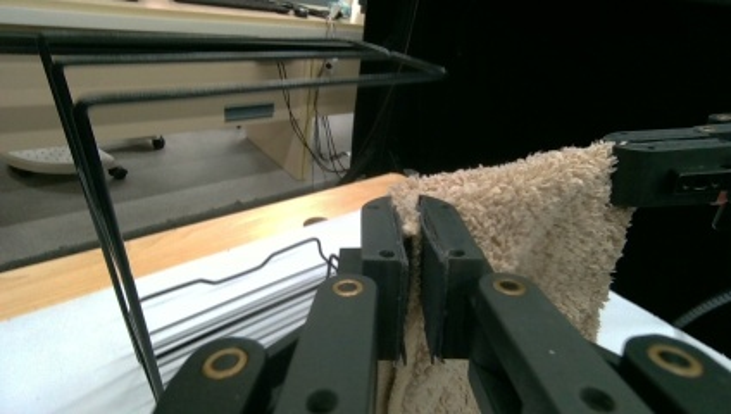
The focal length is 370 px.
<question>What distance is the spot at (x=368, y=28) from the camera at?
a: 3.58 meters b: 2.18 meters c: 1.33 meters d: 5.88 meters</question>
<answer>c: 1.33 meters</answer>
<question>I need the actual distance from the spot at (x=57, y=214) to the spot at (x=356, y=321), not the on-screen one.
a: 1.70 meters b: 7.47 meters c: 3.56 meters d: 0.81 meters</question>
<answer>a: 1.70 meters</answer>
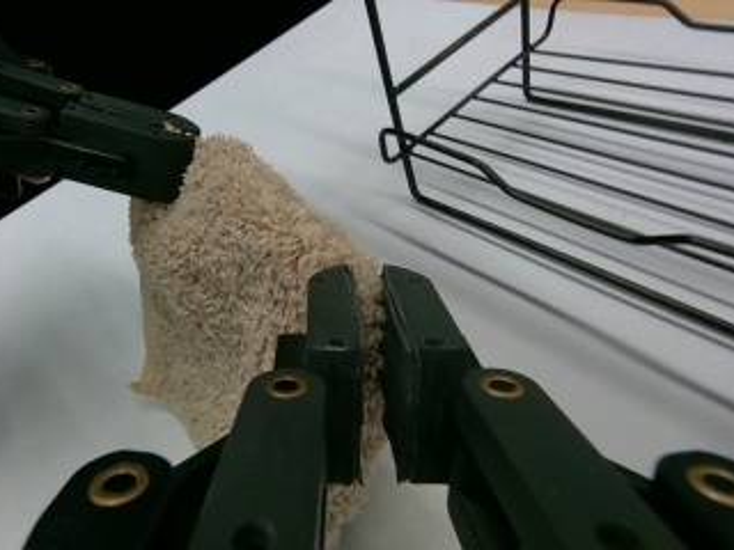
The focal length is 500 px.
<question>What distance is the towel located at (x=228, y=276) from the camera at?
a: 0.09 meters b: 0.15 meters</question>
<answer>b: 0.15 meters</answer>
<question>I need the actual distance from the rack located at (x=615, y=138) to the towel located at (x=228, y=276), not the on-screen one.
a: 0.60 meters b: 0.37 meters c: 0.23 meters</question>
<answer>c: 0.23 meters</answer>
